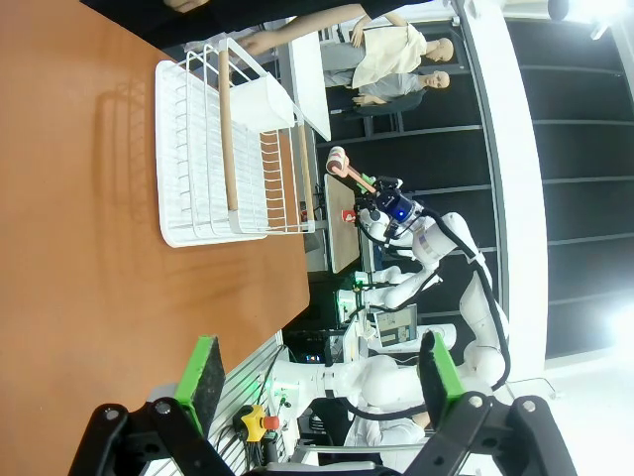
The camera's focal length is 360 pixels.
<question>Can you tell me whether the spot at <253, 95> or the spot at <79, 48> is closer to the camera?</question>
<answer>spot at <79, 48></answer>
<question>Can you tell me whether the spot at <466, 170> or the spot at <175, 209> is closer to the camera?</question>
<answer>spot at <175, 209></answer>
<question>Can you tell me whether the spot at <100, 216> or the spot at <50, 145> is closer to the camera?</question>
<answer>spot at <50, 145></answer>
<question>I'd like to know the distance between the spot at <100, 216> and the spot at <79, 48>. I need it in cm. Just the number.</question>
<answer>21.4</answer>
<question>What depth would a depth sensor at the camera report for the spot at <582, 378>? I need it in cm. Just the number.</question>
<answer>282.4</answer>
